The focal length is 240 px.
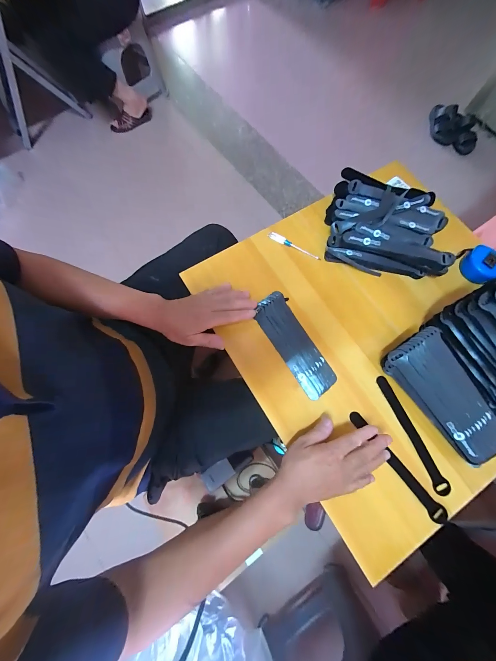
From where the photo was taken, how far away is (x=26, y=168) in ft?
3.693

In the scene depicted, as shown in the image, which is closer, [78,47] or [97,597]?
[97,597]

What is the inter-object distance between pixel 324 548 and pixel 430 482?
0.628m

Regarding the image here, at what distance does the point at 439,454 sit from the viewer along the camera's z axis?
1.313ft

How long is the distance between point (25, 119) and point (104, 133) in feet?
1.105

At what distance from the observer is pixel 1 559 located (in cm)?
17.0

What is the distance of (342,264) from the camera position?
494 millimetres

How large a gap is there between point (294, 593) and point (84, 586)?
2.599ft

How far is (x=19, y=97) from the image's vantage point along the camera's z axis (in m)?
1.080

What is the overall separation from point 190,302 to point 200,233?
0.234m

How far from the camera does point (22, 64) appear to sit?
1030mm

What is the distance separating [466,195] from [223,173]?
1267 millimetres

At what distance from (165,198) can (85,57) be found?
61.0 cm

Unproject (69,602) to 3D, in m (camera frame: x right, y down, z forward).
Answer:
(-0.181, 0.275, 0.244)

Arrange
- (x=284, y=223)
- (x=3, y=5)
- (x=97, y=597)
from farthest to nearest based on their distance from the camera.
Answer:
(x=3, y=5), (x=284, y=223), (x=97, y=597)

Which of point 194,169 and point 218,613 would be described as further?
point 194,169

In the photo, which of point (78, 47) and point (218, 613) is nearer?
point (218, 613)

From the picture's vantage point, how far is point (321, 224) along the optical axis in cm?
52.7

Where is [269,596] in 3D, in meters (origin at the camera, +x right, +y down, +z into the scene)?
(0.069, 0.843, 0.763)

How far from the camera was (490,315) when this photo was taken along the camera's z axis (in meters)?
0.354

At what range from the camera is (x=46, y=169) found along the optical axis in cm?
113.4

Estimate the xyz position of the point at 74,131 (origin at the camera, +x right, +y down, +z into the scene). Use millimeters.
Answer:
(-886, -1017, 1231)

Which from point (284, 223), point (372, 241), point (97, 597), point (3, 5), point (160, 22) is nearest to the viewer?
point (97, 597)
